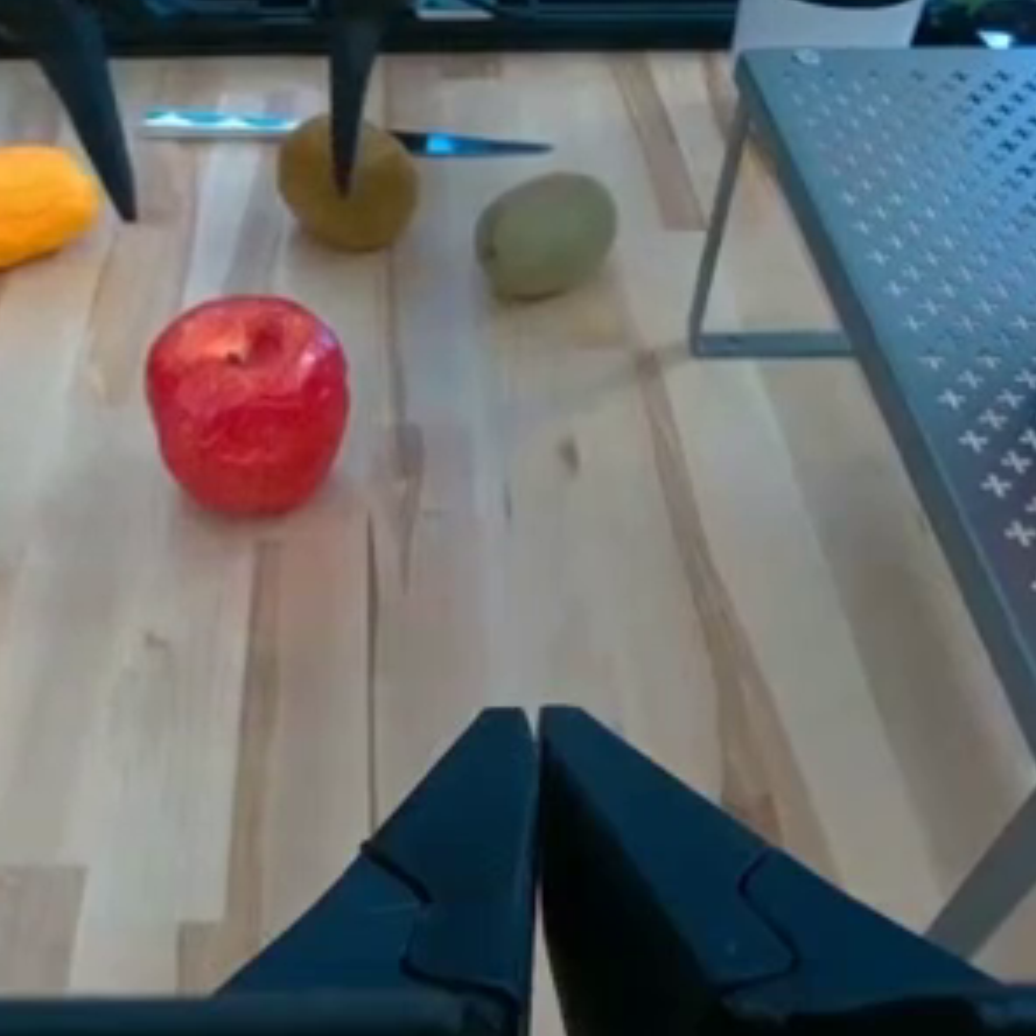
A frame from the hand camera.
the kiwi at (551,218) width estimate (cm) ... 6.9
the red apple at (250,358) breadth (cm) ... 7.0
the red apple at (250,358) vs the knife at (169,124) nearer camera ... red apple
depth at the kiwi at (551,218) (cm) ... 52.0
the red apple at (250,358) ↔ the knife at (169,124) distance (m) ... 0.300
